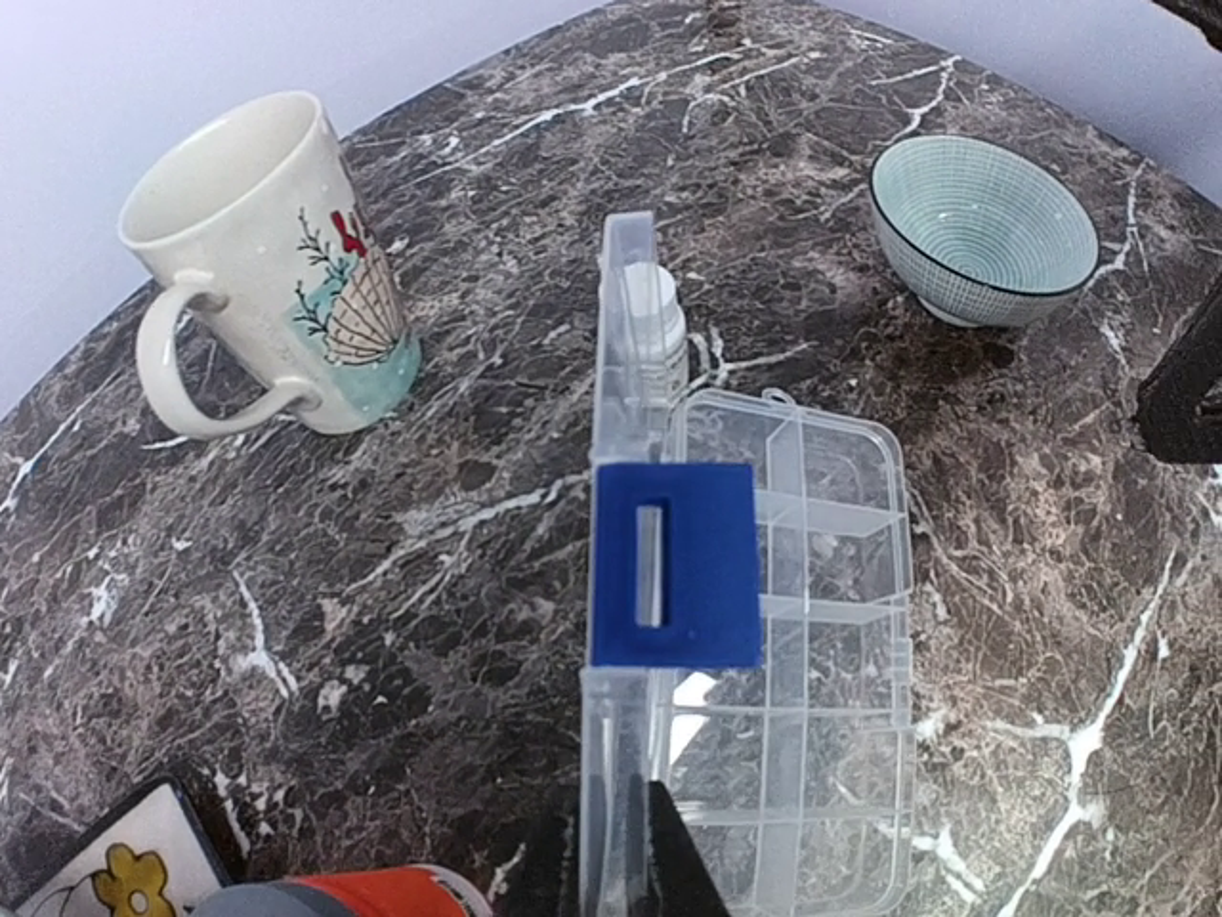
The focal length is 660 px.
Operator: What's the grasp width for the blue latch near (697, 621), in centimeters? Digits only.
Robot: 2
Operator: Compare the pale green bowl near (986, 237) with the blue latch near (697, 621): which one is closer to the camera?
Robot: blue latch
